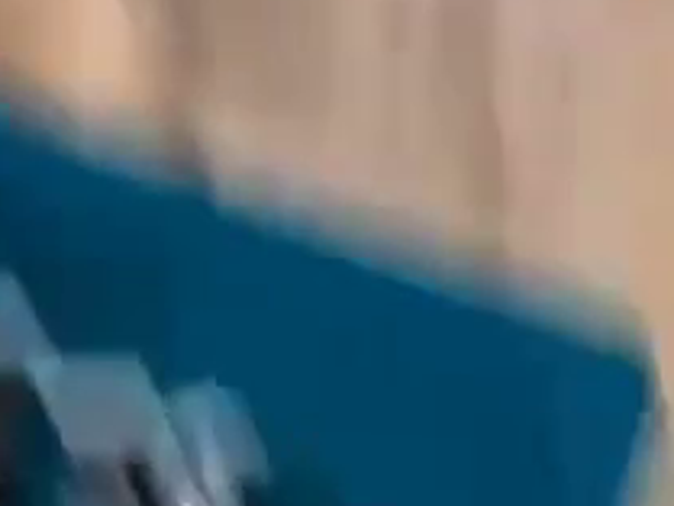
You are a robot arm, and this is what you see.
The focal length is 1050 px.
Operator: How far does the camera sit from the surface at (166, 468) (centimeters)? Roughly is fine. Number only.
Robot: 32
Operator: I'd like the distance from the camera to the blue tray at (465, 439). (in centimeters) Roughly is fine. Number only.
Robot: 33
Operator: At what distance from the camera does the surface at (56, 198) appear (centimeters)? Roughly is fine. Number only.
Robot: 33
